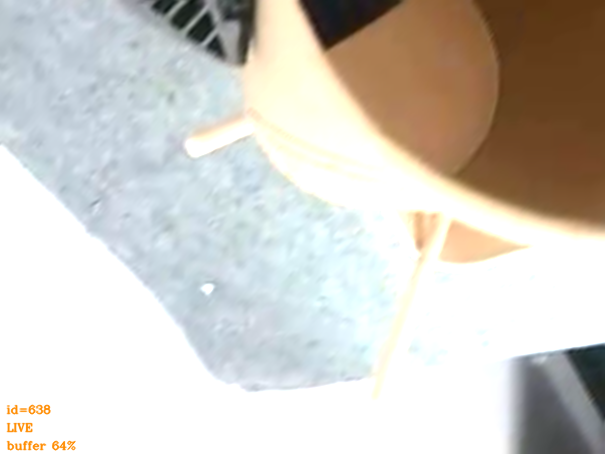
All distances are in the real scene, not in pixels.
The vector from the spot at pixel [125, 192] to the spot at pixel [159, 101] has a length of 3 in.
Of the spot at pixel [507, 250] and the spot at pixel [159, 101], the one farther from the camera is the spot at pixel [159, 101].
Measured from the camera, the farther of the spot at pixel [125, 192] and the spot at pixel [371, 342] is the spot at pixel [371, 342].
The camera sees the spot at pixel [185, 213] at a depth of 19 in.
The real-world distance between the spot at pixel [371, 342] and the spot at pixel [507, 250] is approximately 13 in.
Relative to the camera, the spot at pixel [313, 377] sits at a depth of 24 in.
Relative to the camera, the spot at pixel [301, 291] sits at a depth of 21 in.
